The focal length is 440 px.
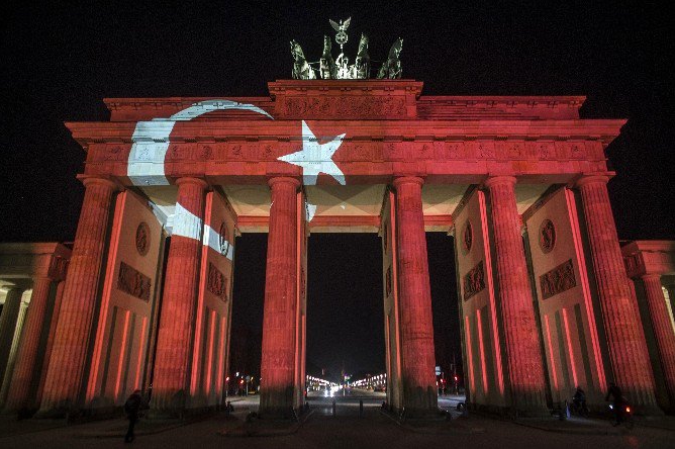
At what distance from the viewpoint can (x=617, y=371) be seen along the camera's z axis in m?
18.0

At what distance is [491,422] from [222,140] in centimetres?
1755

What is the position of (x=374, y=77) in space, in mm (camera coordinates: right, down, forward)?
(2174, -8682, 25685)

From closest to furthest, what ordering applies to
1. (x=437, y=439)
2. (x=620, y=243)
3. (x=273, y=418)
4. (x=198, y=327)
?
(x=437, y=439)
(x=273, y=418)
(x=198, y=327)
(x=620, y=243)

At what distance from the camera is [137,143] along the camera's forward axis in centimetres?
2136

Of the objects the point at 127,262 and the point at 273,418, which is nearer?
the point at 273,418

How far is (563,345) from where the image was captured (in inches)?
851

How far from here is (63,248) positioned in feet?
80.6

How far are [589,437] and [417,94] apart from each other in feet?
54.2

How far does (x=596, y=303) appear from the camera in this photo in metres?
19.4

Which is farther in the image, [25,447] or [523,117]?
[523,117]

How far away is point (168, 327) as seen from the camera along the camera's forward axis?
61.3 ft

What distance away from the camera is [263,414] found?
1742cm

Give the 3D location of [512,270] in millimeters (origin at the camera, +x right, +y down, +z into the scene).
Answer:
(7838, 2051, 19470)

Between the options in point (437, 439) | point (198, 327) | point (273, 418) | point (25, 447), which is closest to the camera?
point (25, 447)

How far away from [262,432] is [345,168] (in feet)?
39.2

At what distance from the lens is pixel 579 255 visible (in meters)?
20.4

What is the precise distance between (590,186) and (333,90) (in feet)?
43.7

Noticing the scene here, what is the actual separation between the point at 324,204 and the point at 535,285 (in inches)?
513

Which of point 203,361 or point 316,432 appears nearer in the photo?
point 316,432

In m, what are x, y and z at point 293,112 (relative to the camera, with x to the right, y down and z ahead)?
(-2.23, -5.66, 22.05)

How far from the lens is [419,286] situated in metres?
19.1

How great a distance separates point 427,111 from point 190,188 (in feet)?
41.0
